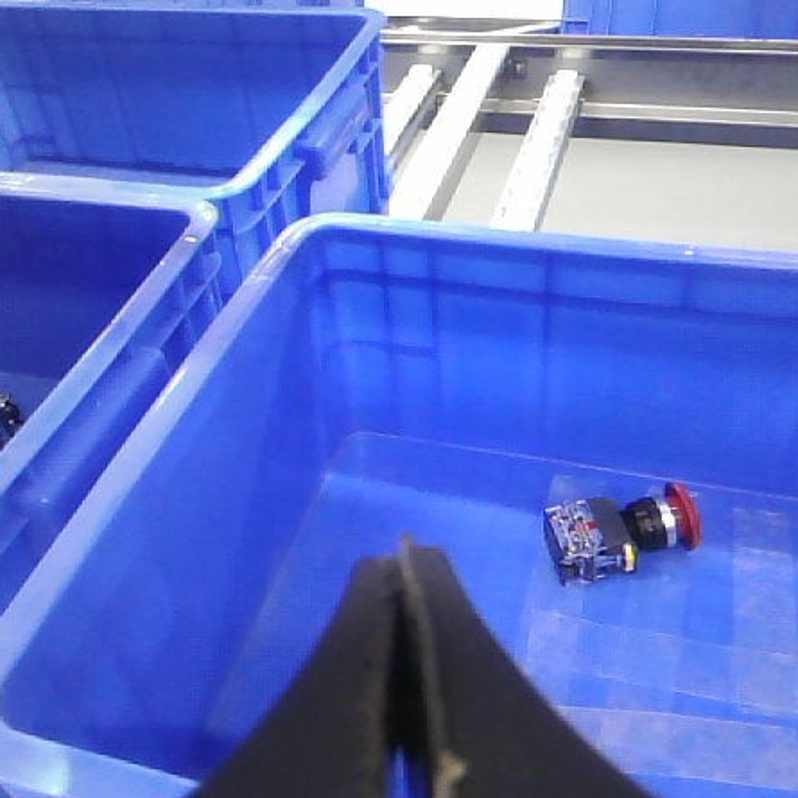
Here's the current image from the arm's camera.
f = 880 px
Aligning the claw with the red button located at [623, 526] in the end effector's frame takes 12.3 cm right and 17.1 cm down.
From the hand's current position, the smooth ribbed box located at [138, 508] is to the left.
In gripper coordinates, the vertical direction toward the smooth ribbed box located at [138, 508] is down.
